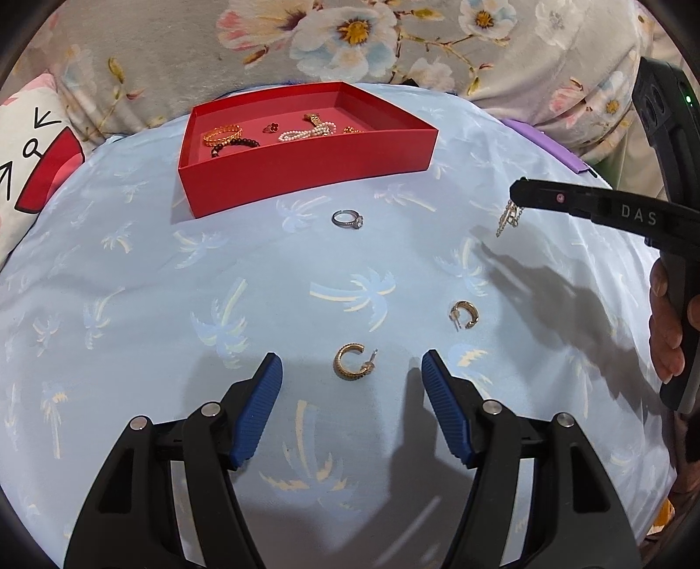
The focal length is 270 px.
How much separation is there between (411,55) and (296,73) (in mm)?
257

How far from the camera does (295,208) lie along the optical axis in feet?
0.67

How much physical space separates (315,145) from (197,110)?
0.26 m

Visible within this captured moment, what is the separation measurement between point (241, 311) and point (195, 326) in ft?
0.10

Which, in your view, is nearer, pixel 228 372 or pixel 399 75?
pixel 228 372

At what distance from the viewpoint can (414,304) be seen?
0.15 meters

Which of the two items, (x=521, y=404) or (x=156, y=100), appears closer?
(x=521, y=404)

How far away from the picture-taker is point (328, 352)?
0.13 metres

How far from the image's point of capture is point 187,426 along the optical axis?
61mm

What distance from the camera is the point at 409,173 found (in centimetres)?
25.8

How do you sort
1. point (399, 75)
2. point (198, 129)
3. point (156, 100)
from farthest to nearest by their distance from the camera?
point (399, 75)
point (156, 100)
point (198, 129)

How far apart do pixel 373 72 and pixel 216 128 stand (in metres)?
0.37

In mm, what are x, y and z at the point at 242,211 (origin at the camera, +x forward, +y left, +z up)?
(200, 87, 59)

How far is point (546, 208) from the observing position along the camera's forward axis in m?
0.13

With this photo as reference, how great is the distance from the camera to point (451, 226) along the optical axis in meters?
0.21

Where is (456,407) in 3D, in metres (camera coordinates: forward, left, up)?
(0.076, -0.034, -0.040)

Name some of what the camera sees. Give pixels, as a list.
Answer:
- gold hoop earring (350,360)

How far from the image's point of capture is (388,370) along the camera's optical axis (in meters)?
0.13
